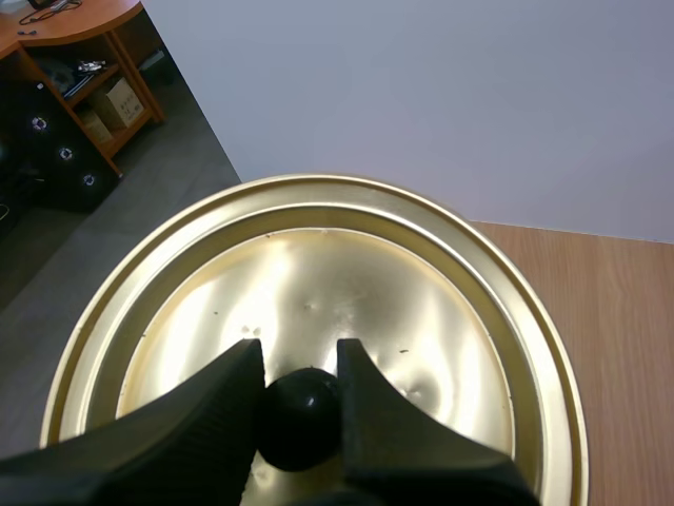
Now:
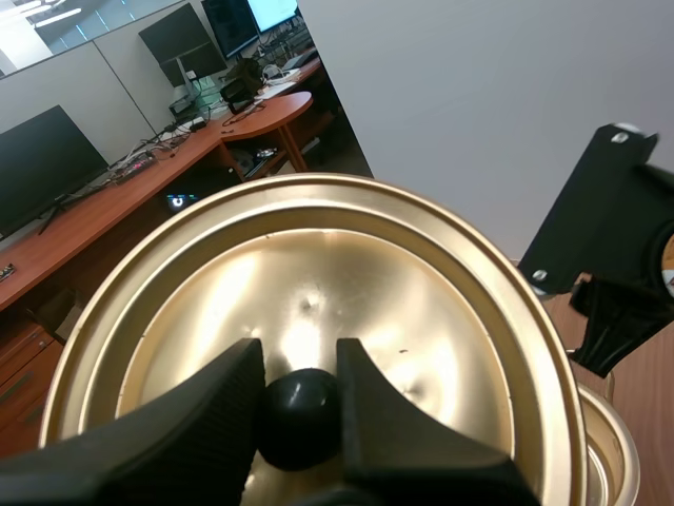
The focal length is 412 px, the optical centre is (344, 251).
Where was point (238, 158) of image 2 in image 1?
[50, 71]
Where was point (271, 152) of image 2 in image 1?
[98, 65]
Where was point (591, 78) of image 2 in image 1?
[431, 14]
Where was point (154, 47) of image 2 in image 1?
out of view
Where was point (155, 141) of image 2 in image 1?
out of view
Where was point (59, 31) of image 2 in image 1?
out of view
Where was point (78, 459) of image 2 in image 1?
on the gripper
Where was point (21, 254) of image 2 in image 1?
out of view
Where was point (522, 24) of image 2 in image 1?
out of view
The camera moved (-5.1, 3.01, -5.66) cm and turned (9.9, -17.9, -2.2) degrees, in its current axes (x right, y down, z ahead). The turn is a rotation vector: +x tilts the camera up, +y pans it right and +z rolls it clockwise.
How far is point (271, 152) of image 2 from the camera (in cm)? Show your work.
In image 1: (98, 65)
Lens distortion: small
With the camera's turn undone = (98, 65) rotated by (-9.9, 17.9, 2.2) degrees = (263, 156)
Shift in x = 263 - 271 = -8 px, too small to triangulate
Depth by eye ≈ 241.6 cm
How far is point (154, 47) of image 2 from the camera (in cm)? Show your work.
In image 1: out of view, so can't triangulate
Depth by eye ≈ 231.7 cm
